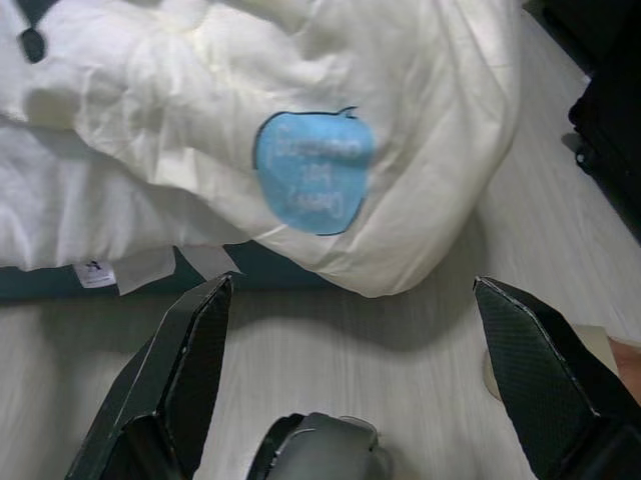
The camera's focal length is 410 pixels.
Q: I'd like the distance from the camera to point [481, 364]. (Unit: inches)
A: Approx. 21.3 inches
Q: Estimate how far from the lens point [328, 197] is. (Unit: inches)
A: Approx. 10.4 inches
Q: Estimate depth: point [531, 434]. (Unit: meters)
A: Approx. 0.083 meters
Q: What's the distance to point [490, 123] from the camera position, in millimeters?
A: Approx. 264 millimeters
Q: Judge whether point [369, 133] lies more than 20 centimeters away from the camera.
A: Yes
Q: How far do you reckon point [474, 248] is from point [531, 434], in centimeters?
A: Approx. 62.4 centimeters
